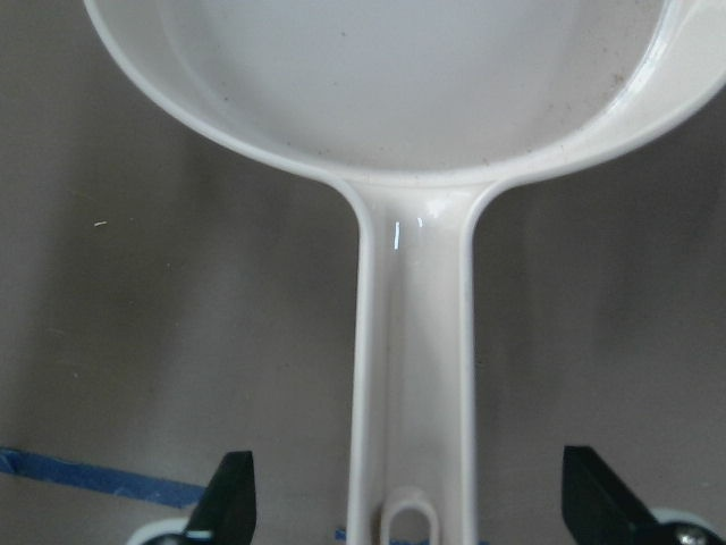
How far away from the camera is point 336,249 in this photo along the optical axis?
206 millimetres

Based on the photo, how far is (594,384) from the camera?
0.202 m

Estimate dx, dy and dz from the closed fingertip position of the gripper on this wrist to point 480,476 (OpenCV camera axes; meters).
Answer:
(0.033, 0.021, 0.043)

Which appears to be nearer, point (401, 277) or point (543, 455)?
point (401, 277)

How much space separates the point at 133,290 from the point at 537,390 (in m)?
0.162

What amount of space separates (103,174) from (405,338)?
0.149 m

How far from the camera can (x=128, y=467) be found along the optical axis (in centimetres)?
20.7

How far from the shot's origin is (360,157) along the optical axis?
20.2cm

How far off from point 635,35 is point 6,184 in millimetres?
251

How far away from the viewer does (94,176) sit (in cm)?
20.9

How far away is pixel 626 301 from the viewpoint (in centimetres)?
20.2

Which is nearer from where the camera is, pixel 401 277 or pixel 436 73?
pixel 401 277

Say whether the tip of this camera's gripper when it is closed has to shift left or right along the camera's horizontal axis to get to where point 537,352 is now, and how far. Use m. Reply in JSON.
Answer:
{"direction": "right", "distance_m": 0.054}

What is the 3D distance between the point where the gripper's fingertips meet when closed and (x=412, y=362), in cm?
4.8

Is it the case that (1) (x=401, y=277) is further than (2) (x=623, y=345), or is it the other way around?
(2) (x=623, y=345)

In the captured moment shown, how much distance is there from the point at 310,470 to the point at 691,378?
0.494ft

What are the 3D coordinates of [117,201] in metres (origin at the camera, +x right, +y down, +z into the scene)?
(-0.098, -0.028, 0.208)

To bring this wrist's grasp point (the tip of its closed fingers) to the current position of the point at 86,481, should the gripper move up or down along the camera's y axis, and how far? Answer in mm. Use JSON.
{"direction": "down", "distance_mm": 25}

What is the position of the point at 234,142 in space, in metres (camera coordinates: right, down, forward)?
(-0.036, -0.036, 0.147)

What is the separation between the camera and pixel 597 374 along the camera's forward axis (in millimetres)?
202

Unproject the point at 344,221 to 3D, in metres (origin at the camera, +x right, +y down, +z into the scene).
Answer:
(-0.008, -0.020, 0.206)

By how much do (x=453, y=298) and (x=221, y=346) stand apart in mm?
112

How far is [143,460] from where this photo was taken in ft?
0.678

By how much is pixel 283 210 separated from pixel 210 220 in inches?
1.14

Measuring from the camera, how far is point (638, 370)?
0.202 metres
